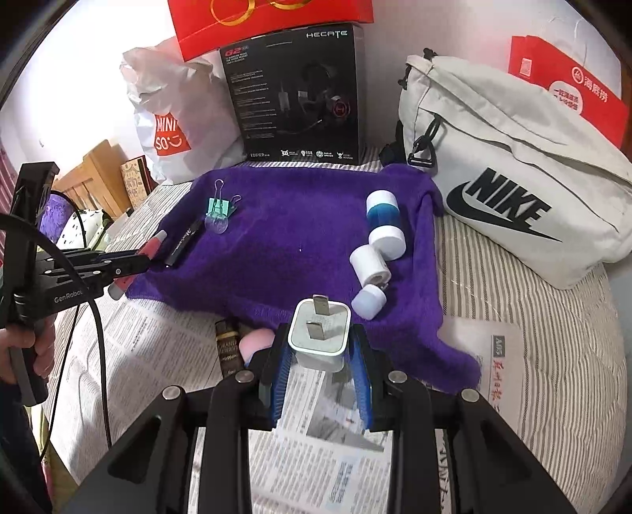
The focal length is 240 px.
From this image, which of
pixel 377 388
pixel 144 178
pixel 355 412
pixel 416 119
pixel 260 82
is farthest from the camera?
pixel 144 178

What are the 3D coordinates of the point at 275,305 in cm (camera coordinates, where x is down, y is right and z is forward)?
(3.4, -4.3, 22.3)

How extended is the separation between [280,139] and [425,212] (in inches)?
10.76

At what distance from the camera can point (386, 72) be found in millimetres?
294

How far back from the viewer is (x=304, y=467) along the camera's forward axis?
13.7cm

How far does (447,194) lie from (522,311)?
0.520ft

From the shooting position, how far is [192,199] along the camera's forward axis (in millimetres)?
319

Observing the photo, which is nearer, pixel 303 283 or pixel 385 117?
pixel 303 283

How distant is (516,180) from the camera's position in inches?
6.78

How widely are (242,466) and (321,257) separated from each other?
218 millimetres

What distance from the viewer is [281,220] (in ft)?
0.97

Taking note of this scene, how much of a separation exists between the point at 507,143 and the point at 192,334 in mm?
384

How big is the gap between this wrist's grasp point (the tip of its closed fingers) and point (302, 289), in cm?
10.5

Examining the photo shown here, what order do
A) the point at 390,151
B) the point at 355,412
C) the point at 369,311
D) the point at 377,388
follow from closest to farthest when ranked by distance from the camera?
the point at 377,388 < the point at 355,412 < the point at 369,311 < the point at 390,151

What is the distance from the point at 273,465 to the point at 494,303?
9.81 inches

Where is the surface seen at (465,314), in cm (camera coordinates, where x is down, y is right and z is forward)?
(4.3, 13.7, 19.9)

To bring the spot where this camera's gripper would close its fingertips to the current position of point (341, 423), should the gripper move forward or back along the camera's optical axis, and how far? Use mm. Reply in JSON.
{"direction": "forward", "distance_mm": 29}

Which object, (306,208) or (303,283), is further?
(306,208)

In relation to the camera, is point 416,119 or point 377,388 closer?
point 377,388

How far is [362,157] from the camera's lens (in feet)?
1.24

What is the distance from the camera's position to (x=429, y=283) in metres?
0.18

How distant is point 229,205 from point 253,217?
4.0 centimetres

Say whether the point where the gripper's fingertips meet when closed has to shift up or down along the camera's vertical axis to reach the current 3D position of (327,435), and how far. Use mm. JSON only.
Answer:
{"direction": "down", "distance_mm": 89}

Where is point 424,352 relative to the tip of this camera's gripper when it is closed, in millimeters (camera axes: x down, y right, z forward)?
(21, 70, 22)

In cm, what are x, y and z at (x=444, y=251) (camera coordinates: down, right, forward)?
(-2.0, 13.9, 24.7)

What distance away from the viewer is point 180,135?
0.30 metres

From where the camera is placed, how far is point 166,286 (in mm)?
215
